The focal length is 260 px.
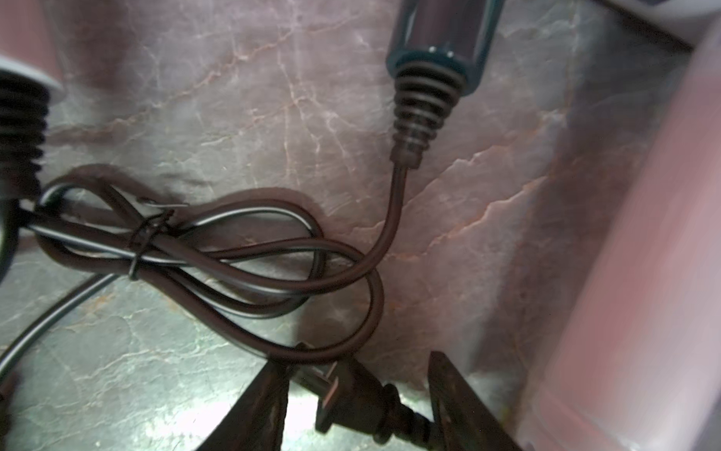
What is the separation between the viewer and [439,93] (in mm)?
83

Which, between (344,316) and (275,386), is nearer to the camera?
(275,386)

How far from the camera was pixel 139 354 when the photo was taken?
0.103 meters

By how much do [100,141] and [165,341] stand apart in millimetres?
76

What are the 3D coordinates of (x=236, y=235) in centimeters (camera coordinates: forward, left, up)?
(10.3, 4.9, -0.4)

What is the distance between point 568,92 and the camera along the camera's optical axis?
0.356 feet

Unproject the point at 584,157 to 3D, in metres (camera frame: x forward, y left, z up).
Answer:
(0.110, -0.094, 0.027)

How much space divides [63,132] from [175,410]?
0.109m

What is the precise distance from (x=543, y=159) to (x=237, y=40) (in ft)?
0.431

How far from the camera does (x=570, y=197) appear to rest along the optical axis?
110mm

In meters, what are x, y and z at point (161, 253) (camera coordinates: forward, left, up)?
(0.089, 0.069, -0.009)

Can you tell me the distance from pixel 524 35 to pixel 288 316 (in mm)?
144

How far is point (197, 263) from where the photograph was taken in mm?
90

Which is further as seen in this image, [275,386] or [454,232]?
[454,232]

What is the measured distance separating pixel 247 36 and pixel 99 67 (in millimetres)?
57

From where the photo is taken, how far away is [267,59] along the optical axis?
0.101 meters

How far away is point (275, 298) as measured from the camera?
104 mm

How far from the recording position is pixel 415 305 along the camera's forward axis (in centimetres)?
10.9

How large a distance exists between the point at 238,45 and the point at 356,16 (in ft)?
0.157

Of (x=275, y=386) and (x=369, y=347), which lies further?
(x=369, y=347)

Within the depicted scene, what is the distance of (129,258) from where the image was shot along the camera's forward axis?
88mm
